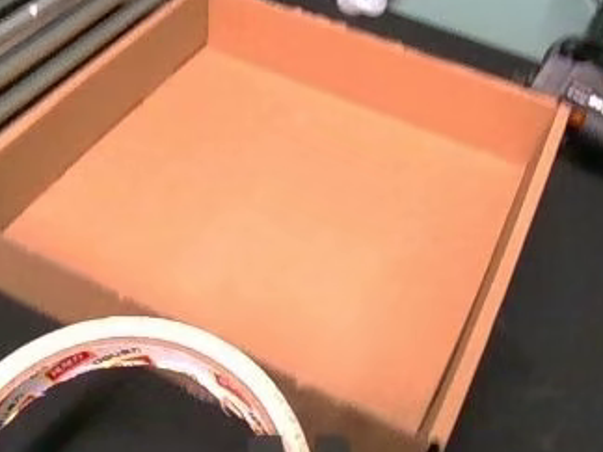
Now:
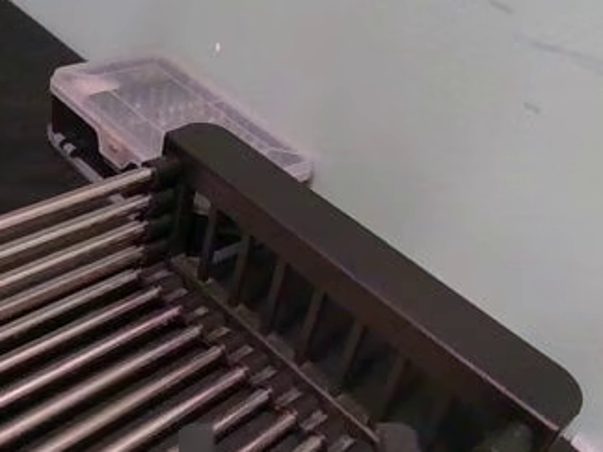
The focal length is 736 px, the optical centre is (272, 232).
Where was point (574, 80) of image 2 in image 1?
out of view
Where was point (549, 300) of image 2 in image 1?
out of view
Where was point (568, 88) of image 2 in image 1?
out of view
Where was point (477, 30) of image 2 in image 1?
out of view
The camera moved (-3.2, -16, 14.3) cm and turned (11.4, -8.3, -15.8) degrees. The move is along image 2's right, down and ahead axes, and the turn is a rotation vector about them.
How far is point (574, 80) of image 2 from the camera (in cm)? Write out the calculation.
In image 1: out of view, so can't triangulate
Depth: about 30.9 cm
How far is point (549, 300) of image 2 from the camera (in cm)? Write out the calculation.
In image 1: out of view, so can't triangulate
Depth: about 34.9 cm
